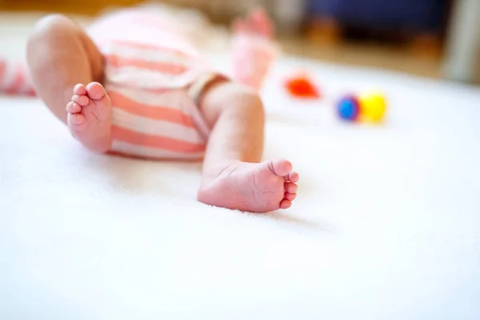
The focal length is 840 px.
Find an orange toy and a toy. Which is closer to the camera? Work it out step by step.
Orange toy: pixel (302, 87), depth ≈ 105.1 cm
Toy: pixel (362, 107), depth ≈ 95.3 cm
Depths: 95.3 < 105.1
Answer: toy
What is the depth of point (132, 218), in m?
0.632
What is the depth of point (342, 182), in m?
0.744
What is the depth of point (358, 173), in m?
0.767
